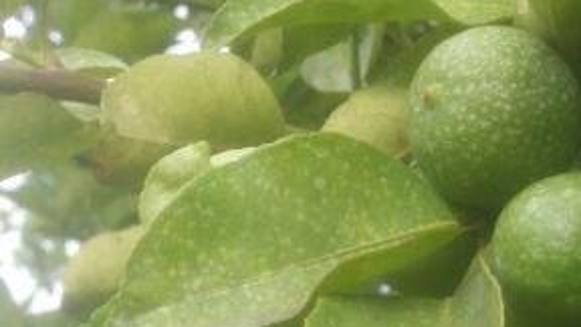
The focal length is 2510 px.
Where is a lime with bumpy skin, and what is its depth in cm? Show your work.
Location: (493, 116)
Edge pixels: (444, 196), (539, 39)
Size in pixels = sqrt((539 - 444)**2 + (196 - 39)**2) = 184 px
Real size ~ 4.4 cm
Depth = focal length * real size / size in pixels = 2510 * 4.4 / 184 = 60.0 cm
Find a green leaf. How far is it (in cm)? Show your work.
Location: (281, 247)
Edge pixels: (111, 307), (422, 182)
Size in pixels = sqrt((422 - 111)**2 + (307 - 182)**2) = 335 px
Real size ~ 7.6 cm
Depth = focal length * real size / size in pixels = 2510 * 7.6 / 335 = 56.9 cm
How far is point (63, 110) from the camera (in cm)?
65.7
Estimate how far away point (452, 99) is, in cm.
59.0
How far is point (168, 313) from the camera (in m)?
0.559
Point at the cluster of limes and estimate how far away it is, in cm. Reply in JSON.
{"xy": [539, 154], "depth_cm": 60.1}
